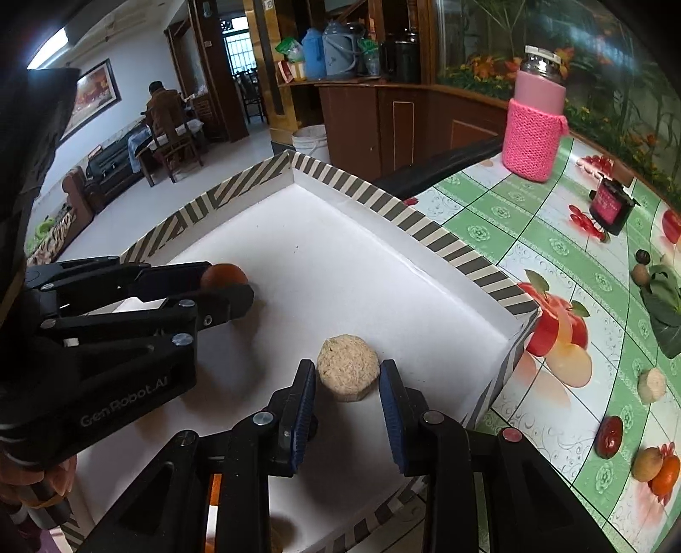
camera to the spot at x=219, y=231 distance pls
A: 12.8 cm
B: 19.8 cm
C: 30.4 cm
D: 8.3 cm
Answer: B
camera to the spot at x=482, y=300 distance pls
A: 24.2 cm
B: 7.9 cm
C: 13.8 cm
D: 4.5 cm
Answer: C
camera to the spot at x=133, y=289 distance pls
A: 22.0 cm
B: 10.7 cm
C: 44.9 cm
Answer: B
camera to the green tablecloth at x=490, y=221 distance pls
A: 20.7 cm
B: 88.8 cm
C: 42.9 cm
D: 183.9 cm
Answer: A
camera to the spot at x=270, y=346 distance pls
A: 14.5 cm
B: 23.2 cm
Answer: A
